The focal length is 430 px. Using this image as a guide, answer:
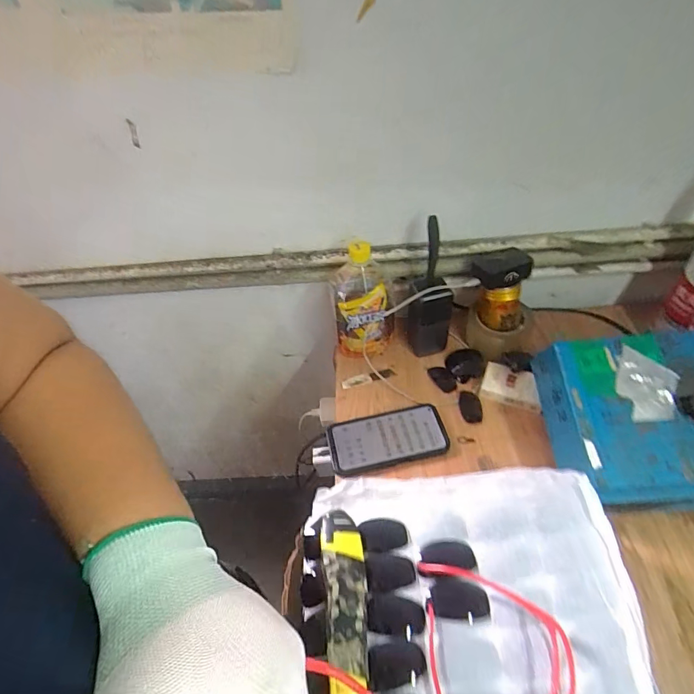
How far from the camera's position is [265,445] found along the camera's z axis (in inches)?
46.13

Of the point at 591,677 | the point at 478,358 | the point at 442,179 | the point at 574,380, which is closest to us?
the point at 591,677

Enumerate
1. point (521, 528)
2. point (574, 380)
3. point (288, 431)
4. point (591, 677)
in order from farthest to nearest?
1. point (288, 431)
2. point (574, 380)
3. point (521, 528)
4. point (591, 677)

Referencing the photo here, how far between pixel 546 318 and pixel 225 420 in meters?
0.77

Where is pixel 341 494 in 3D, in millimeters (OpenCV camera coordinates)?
(-5, 155, 453)

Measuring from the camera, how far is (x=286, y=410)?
1052mm

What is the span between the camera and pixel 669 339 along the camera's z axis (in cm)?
53.9

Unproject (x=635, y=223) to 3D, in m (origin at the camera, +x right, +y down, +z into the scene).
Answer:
(0.466, -0.199, 0.699)

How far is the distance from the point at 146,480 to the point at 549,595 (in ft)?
1.18

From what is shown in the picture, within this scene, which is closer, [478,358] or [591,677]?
[591,677]

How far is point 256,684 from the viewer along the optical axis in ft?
0.55

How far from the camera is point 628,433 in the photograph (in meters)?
0.49

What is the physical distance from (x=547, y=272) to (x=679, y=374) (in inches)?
10.47

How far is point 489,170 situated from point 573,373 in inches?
12.16

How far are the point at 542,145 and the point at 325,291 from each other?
380mm

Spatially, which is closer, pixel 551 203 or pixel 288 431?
pixel 551 203

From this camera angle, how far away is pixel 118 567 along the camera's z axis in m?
0.21

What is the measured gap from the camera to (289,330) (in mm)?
834

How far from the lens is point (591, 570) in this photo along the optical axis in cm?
38.8

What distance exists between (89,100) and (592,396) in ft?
2.34

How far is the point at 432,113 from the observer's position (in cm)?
56.5

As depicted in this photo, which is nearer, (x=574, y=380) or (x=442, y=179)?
(x=574, y=380)

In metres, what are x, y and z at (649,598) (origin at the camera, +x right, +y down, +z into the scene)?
(0.329, 0.274, 0.470)
